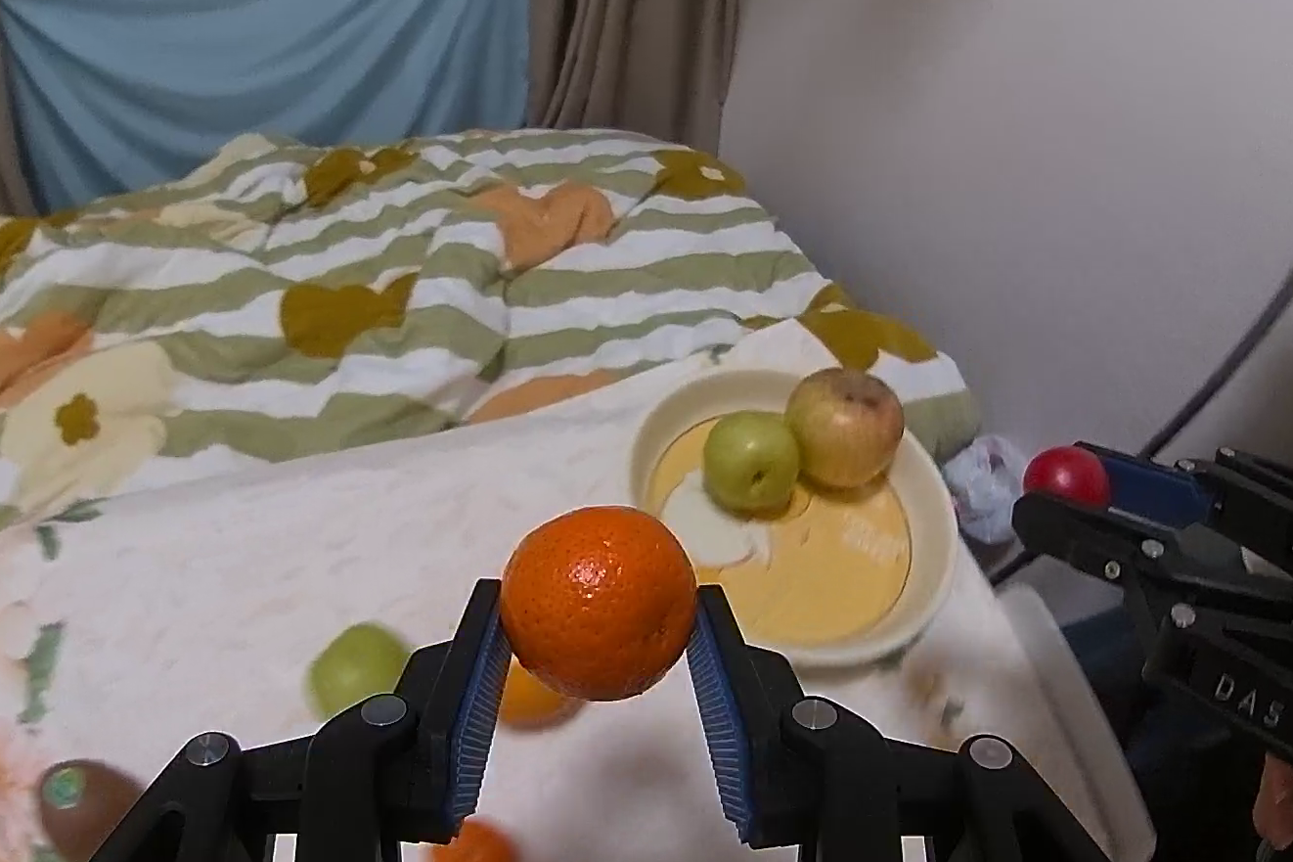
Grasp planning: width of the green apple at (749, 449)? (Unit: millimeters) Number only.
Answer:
52
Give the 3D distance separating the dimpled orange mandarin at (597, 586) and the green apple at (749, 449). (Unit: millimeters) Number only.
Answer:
226
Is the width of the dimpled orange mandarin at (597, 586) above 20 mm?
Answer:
Yes.
